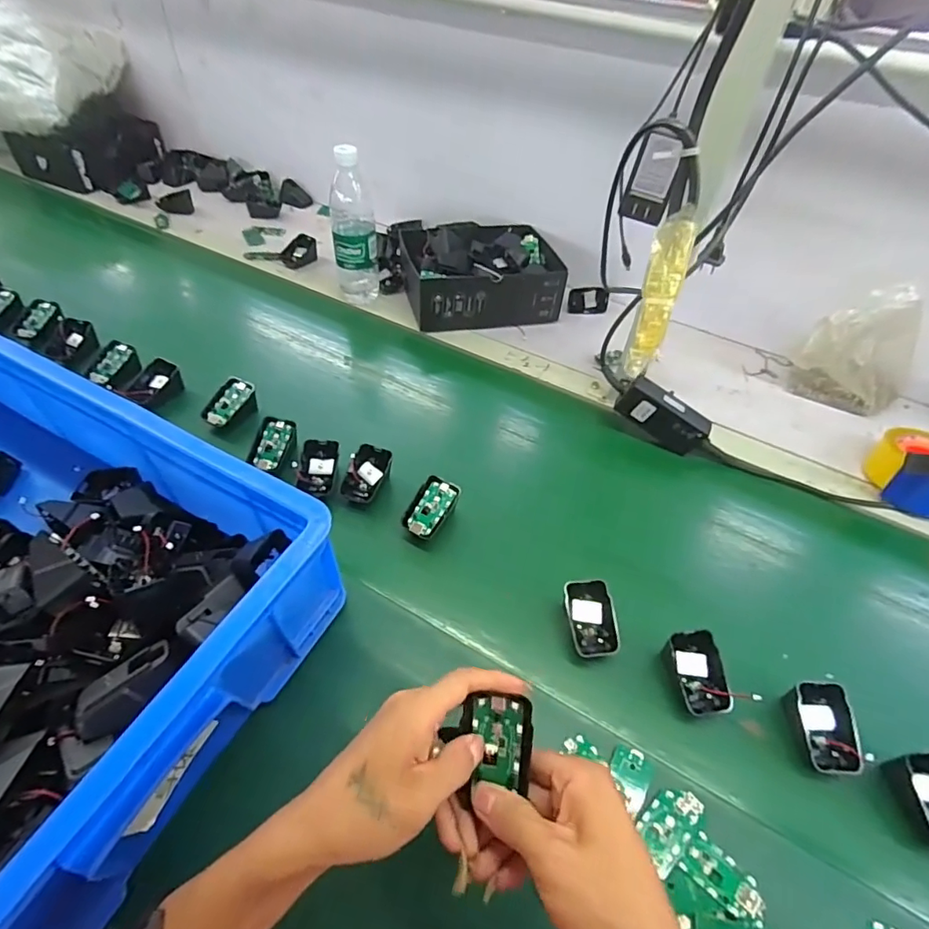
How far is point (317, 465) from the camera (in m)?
0.587
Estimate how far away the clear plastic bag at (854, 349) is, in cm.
70.9
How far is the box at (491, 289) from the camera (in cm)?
86.7
